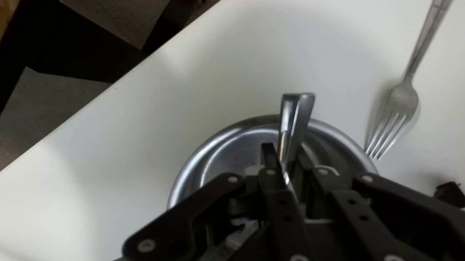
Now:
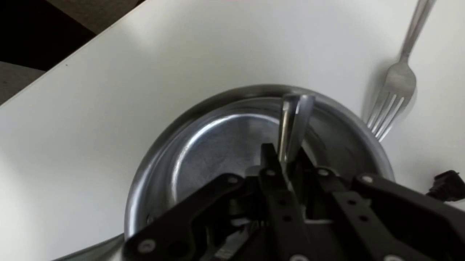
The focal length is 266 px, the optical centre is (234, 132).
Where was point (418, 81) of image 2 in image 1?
[420, 99]
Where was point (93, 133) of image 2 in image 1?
[136, 144]
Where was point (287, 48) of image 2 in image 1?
[299, 72]
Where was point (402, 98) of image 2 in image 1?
[404, 115]
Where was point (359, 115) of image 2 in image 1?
[365, 130]
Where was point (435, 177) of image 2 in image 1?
[437, 187]
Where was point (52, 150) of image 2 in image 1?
[104, 158]
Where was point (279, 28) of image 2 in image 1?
[293, 55]
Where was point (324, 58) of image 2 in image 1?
[333, 80]
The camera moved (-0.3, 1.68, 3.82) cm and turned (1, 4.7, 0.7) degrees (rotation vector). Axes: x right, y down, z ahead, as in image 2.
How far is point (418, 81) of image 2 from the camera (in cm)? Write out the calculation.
Match in image 1: (420, 99)
Lens distortion: small
Without the rotation = (420, 99) rotated by (-1, -4.7, -0.7) degrees = (389, 103)
Parallax in x = 389 − 418 = -29 px
Pixels from centre = 389 − 234 = 155 px
Depth = (focal length × move right − pixels from centre × move ahead) / parallax = (266 × (-0.3) − 155 × 3.82) / (-29) = (-79.8 − 592.1) / (-29) = -671.9 / (-29) = 23.2 cm
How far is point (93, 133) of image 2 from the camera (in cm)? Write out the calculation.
Match in image 1: (136, 144)
Lens distortion: small
Without the rotation = (136, 144) rotated by (-1, -4.7, -0.7) degrees = (110, 151)
Parallax in y = 151 − 133 = 18 px
Pixels from centre = 151 − 132 = 19 px
Depth = (focal length × move down − pixels from centre × move ahead) / parallax = (266 × 1.68 − 19 × 3.82) / 18 = (446.88 − 72.58) / 18 = 374.3 / 18 = 20.8 cm
